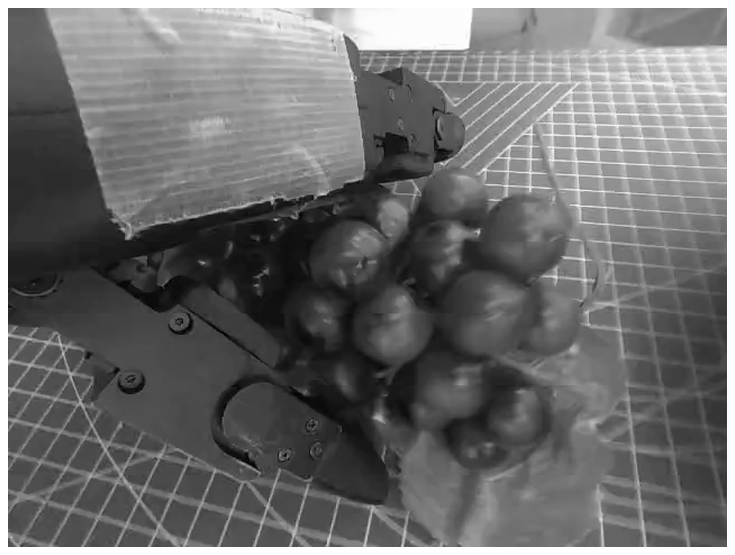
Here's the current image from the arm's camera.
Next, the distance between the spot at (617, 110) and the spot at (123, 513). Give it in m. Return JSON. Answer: {"answer_m": 0.26}
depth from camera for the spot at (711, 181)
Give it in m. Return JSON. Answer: {"answer_m": 0.18}
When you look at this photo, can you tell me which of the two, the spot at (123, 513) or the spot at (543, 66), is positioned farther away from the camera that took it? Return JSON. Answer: {"answer": "spot at (543, 66)"}
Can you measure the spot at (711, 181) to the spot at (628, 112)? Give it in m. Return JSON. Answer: {"answer_m": 0.06}
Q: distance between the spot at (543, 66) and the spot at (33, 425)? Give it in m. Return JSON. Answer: {"answer_m": 0.30}
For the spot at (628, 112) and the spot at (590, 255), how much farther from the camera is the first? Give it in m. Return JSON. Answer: {"answer_m": 0.06}
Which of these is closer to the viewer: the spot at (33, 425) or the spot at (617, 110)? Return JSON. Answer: {"answer": "spot at (33, 425)"}
